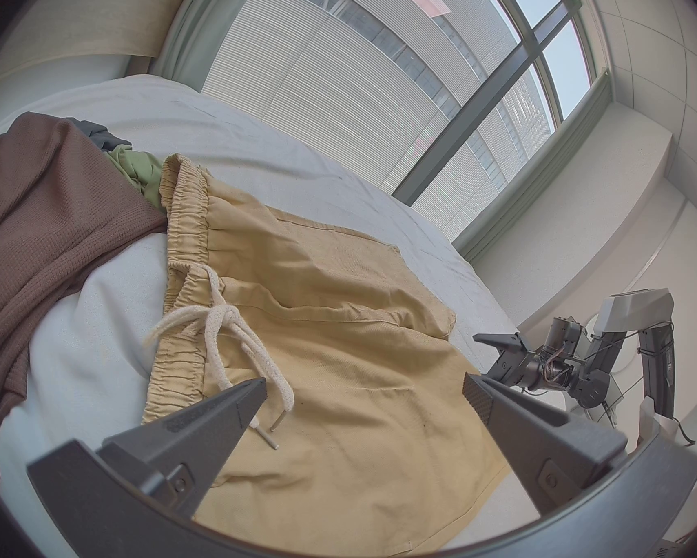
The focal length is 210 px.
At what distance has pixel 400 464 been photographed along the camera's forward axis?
0.15 metres

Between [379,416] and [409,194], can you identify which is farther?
[409,194]

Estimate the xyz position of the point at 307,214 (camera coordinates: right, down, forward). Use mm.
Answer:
(-76, -117, 373)

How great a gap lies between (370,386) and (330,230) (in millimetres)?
275

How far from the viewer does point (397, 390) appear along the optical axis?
8.04 inches

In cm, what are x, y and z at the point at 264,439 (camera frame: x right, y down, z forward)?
(-5.4, 10.1, 11.0)

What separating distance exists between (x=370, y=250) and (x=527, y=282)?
182.3 centimetres

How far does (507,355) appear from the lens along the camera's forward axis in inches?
10.68

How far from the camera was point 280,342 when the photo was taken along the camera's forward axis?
0.17 m

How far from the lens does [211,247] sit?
14.2 cm

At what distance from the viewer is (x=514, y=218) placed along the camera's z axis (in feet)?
5.03

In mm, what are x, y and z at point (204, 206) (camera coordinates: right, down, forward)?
(-115, -57, 144)

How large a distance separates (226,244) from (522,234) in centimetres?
218.4

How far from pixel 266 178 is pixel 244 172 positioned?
0.150 ft

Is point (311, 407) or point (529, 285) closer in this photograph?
point (311, 407)

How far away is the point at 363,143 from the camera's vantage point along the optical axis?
106.4cm

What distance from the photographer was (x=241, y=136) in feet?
1.53

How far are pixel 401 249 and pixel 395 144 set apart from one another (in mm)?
933

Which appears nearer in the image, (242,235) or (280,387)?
(280,387)

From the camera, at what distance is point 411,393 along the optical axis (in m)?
0.21

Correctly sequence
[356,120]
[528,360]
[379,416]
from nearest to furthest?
[379,416], [528,360], [356,120]

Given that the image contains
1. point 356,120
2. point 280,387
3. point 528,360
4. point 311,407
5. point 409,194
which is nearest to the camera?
point 280,387

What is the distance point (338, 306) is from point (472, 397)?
0.14 m
